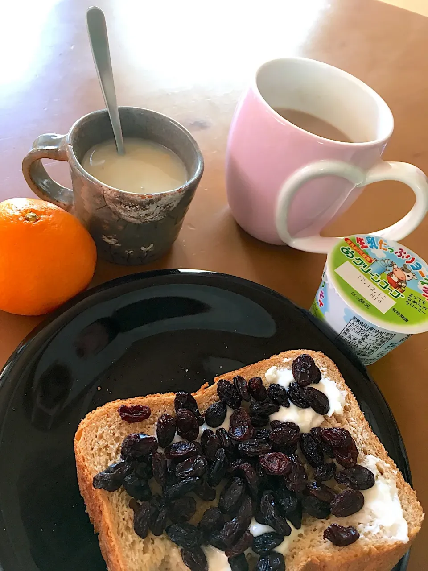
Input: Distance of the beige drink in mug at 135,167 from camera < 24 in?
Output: yes
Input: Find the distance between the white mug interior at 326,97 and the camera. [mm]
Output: roughly 420 mm
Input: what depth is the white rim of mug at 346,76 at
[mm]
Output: roughly 413 mm
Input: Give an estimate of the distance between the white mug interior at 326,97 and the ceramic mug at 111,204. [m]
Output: roughly 0.149 m
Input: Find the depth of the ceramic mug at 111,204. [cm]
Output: roughly 36.3 cm
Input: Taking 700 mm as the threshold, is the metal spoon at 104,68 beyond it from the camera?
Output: no
